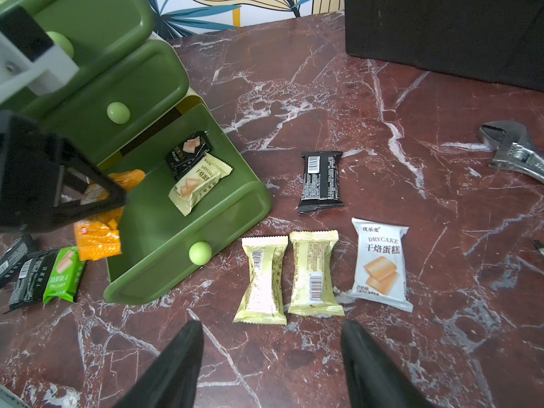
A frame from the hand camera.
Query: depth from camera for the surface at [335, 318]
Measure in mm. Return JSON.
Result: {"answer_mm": 227}
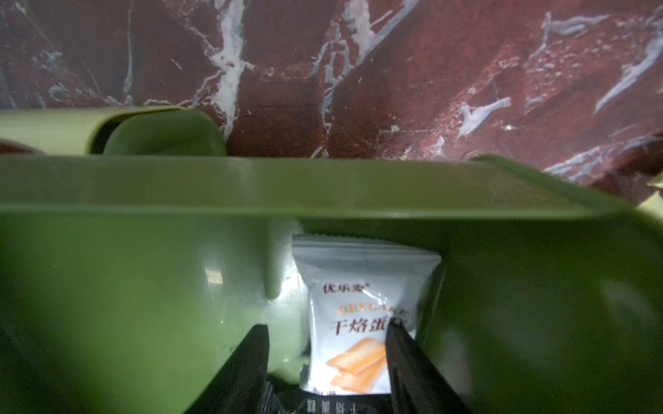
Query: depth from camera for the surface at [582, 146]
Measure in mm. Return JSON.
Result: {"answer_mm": 116}
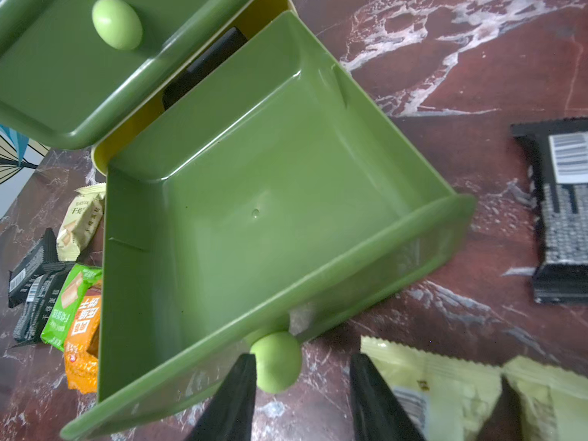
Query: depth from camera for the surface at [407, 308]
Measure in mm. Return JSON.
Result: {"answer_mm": 134}
